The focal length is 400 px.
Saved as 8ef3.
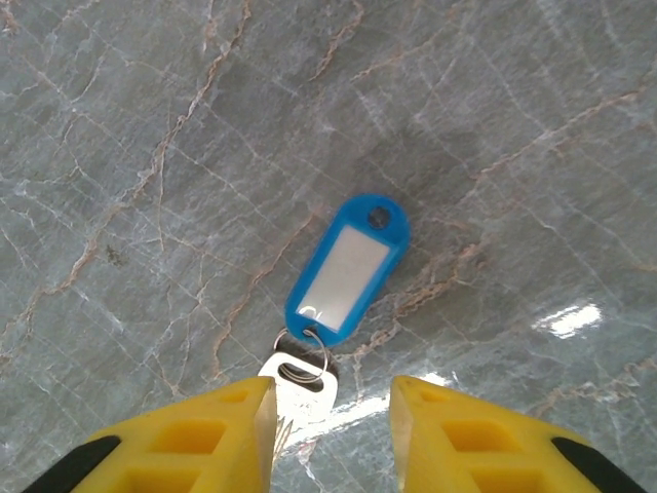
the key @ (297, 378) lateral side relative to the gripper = left
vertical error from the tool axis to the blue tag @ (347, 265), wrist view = up: 1.8 cm
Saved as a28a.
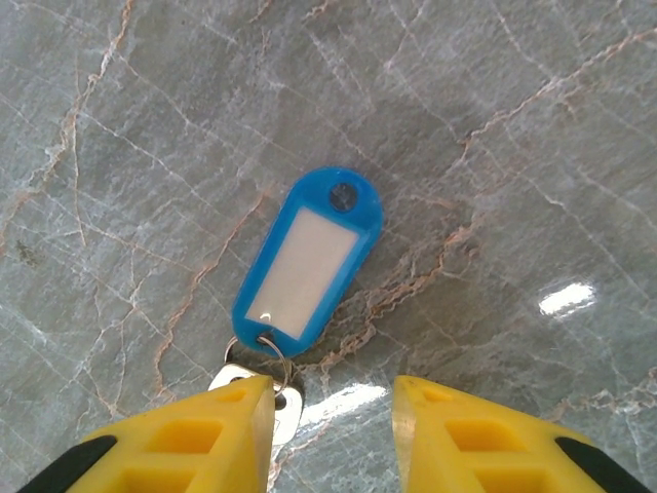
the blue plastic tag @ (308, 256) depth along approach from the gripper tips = 1.1 cm
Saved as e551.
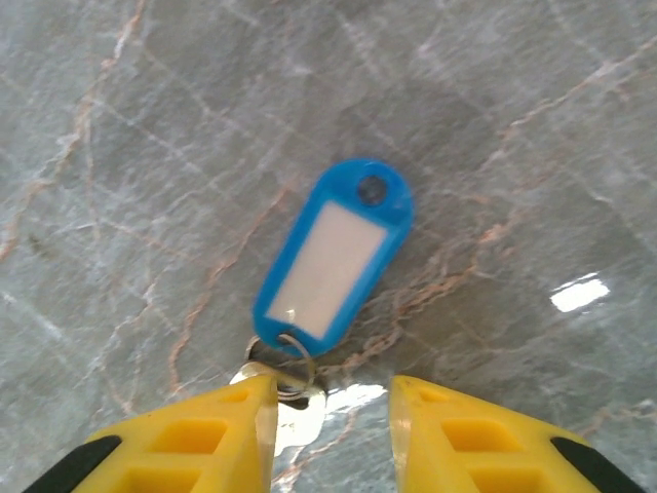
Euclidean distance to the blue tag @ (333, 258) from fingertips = 3.3 cm
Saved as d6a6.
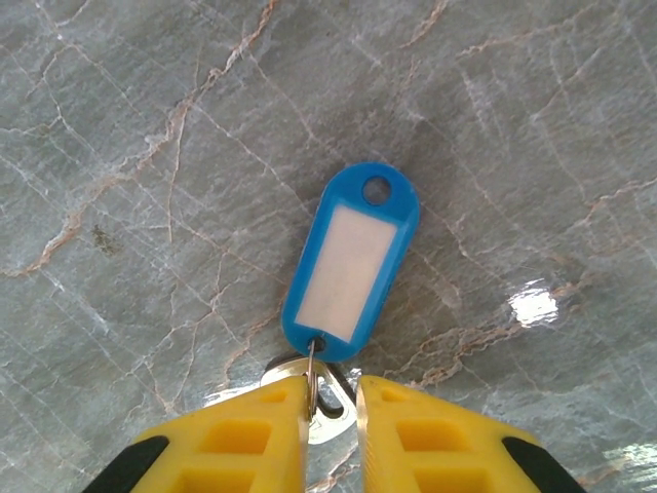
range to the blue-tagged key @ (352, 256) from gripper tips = 3.2 cm
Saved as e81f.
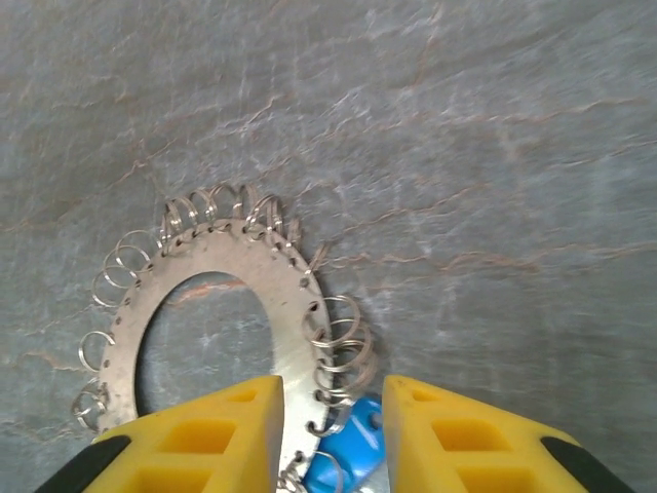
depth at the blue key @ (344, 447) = 14.4 cm
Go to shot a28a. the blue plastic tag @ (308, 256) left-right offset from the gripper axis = left: 0.6 cm
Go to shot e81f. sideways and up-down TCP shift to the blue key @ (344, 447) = right: 0.4 cm; down: 5.7 cm
